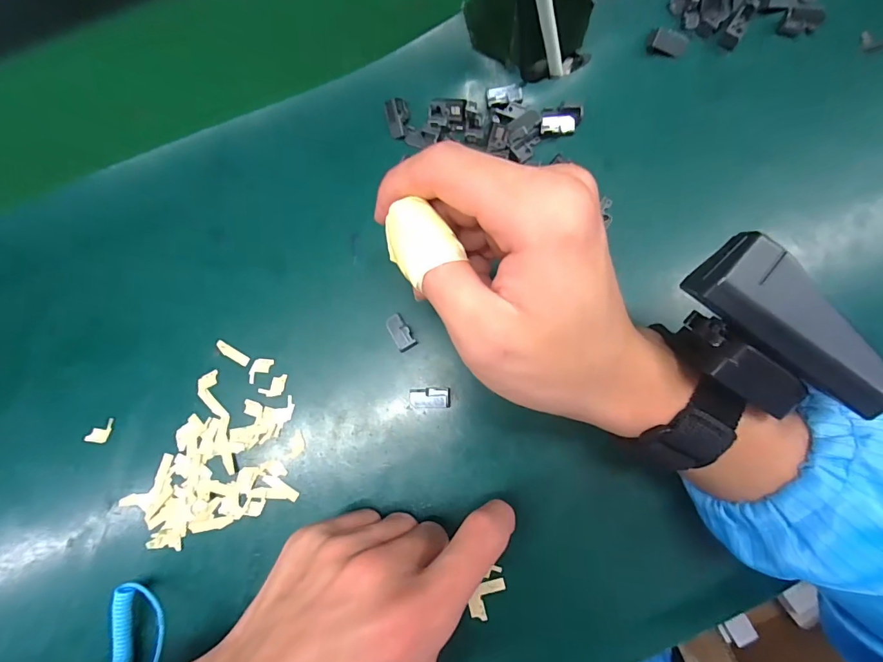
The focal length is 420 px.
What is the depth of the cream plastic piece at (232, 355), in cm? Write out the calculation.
Endpoints: (216, 343), (248, 363)
True size ~ 2.2 cm
Apparent size = sqrt((248 - 216)**2 + (363 - 343)**2) = 38 px
Distance = focal length * true size / apparent size = 420 * 2.2 / 38 = 24.3 cm
